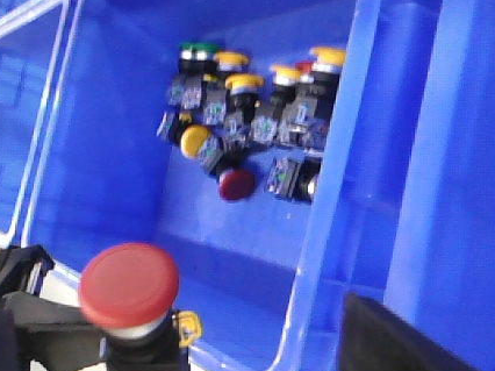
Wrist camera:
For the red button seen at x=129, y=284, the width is 4 cm.
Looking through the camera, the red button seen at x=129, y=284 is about 20 cm away.
